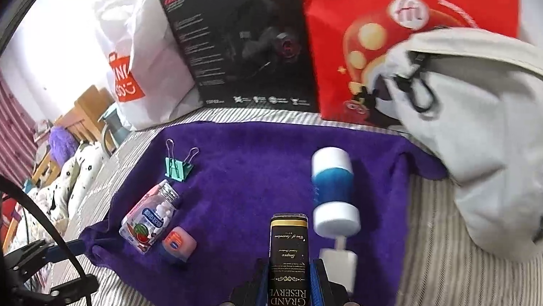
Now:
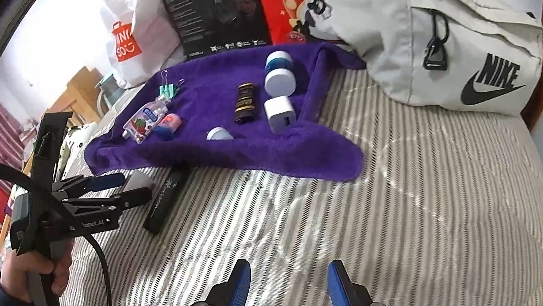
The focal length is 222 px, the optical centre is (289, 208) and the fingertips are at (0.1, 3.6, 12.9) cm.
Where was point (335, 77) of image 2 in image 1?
[409, 194]
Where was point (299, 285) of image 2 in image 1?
out of view
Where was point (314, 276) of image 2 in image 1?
out of view
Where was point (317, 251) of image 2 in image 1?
out of view
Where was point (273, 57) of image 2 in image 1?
[326, 164]
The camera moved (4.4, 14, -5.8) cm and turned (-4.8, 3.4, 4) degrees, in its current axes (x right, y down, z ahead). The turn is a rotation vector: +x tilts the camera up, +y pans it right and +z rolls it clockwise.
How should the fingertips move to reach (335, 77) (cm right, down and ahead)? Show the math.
Match in image 1: (409, 194)
Lens distortion: too large to triangulate
Depth by eye ~ 26.2 cm
Right of the camera ~ 6.3 cm
Down from the camera ~ -17.9 cm
Offset = (right, down, depth) - fingertips = (6.3, -17.9, 26.2) - (0.1, 3.6, 12.9) = (6.2, -21.5, 13.3) cm
Would closing now pinch that exact spot? no
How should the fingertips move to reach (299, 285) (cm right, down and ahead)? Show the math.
Match in image 1: out of view, so can't triangulate
Depth by eye ~ 15.4 cm
Right of the camera ~ 0.8 cm
Down from the camera ~ 5.6 cm
Offset = (right, down, depth) - fingertips = (0.8, 5.6, 15.4) - (0.1, 3.6, 12.9) = (0.7, 2.0, 2.5) cm
Would closing now pinch that exact spot? no
